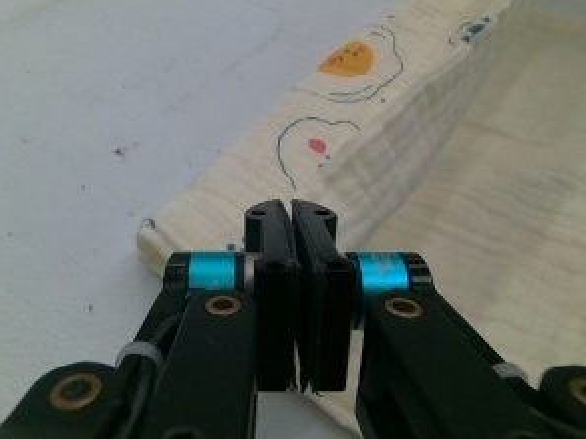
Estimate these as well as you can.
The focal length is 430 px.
The z-distance from the camera to the spot at pixel column 531, row 320 is 16.4 centimetres.
The spot at pixel column 348, row 163 is at a depth of 17.3 centimetres.
Looking through the camera, the spot at pixel column 134, row 102 is about 24.4 centimetres away.
Out of the spot at pixel column 146, row 340 and the spot at pixel column 539, row 157, closest to the camera is the spot at pixel column 146, row 340.
The image puts the spot at pixel column 102, row 62 at a depth of 27.0 centimetres.
From the look of it, the spot at pixel column 134, row 221 is 18.6 centimetres from the camera.
